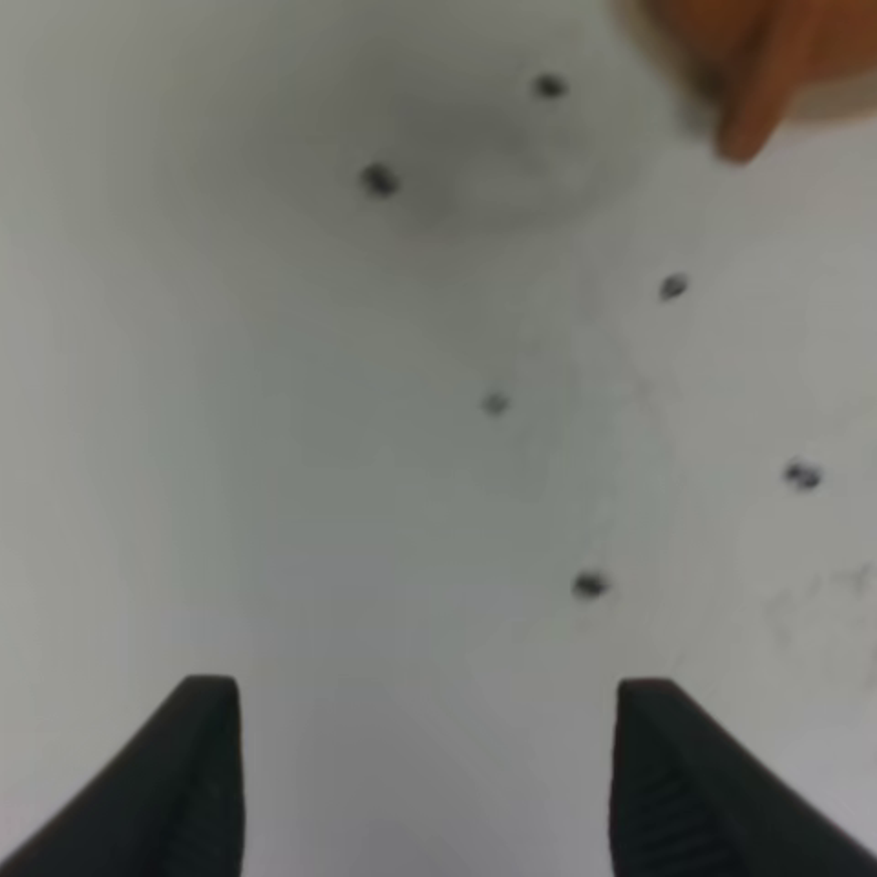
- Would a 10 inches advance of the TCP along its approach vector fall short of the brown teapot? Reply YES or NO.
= NO
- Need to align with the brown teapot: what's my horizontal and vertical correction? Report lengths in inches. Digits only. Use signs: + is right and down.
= [+3.7, -2.2]
